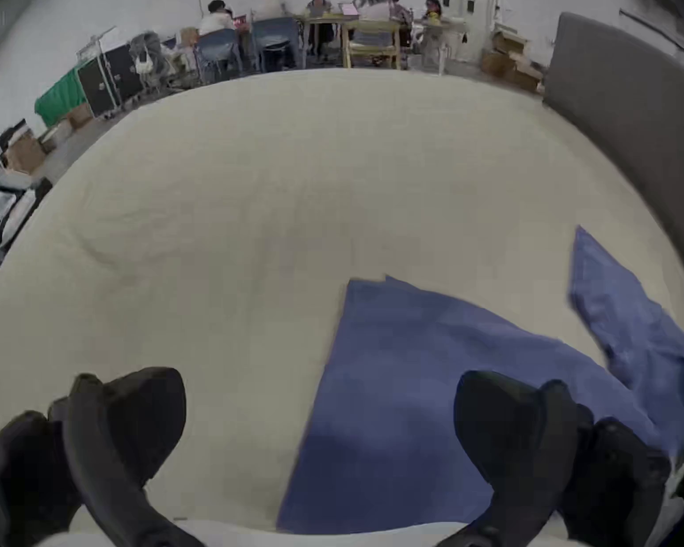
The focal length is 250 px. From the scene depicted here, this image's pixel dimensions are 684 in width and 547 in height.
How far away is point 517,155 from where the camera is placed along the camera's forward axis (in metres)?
0.38

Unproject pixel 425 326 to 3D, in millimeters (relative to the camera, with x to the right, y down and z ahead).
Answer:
(73, 46, 210)

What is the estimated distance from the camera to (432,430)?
0.529ft

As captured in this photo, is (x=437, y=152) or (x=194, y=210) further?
(x=437, y=152)

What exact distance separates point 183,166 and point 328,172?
0.28 m

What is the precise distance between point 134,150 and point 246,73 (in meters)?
2.98

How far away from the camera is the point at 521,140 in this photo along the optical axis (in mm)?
424

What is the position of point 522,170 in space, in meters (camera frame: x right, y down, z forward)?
(0.328, -0.175, 0.351)

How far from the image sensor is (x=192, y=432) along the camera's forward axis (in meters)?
0.16

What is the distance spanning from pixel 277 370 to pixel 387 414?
0.303ft

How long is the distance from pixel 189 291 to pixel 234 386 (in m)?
0.11

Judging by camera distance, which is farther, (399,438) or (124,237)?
(124,237)

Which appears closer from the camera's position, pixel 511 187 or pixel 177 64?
pixel 511 187

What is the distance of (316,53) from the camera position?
276.8 centimetres

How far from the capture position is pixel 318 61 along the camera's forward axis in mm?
2802

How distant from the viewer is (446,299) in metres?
0.22

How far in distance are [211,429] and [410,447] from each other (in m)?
0.15

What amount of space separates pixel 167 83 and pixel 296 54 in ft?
6.64

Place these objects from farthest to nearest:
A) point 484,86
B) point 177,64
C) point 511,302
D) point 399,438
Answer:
point 177,64 → point 484,86 → point 511,302 → point 399,438

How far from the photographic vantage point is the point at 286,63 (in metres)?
2.34

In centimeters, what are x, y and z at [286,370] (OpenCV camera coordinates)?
(-4.3, 7.9, 19.0)

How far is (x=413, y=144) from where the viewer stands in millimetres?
379

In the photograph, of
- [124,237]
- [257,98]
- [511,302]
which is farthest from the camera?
[257,98]
